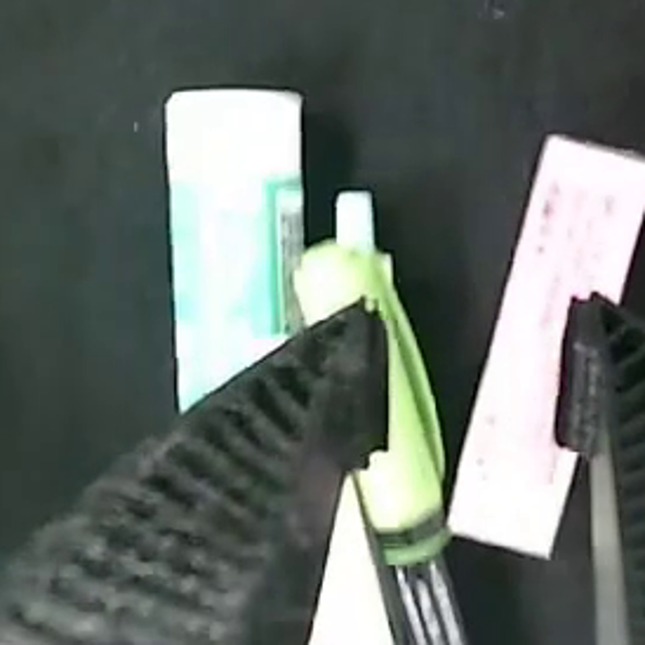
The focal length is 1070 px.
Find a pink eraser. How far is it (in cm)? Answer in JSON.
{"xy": [592, 189], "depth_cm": 16.0}
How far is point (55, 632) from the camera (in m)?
0.082
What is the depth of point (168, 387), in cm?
18.0
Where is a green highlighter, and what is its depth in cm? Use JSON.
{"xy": [340, 271], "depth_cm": 16.1}
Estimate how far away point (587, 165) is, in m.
0.160
